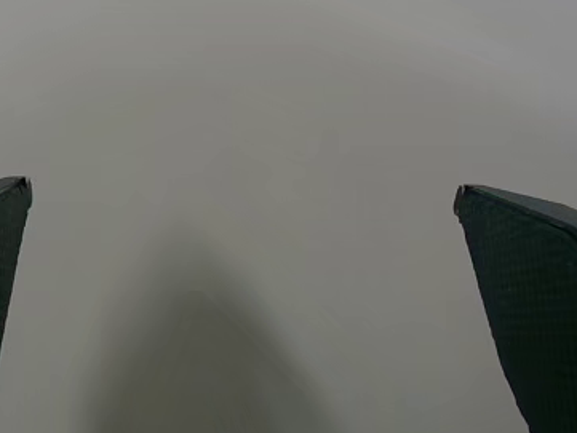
range to pixel (198, 312) = 0.133 m
pixel (8, 222) distance from lens = 0.087 m
pixel (574, 283) observed depth = 0.077 m
camera range to pixel (529, 289) = 0.086 m
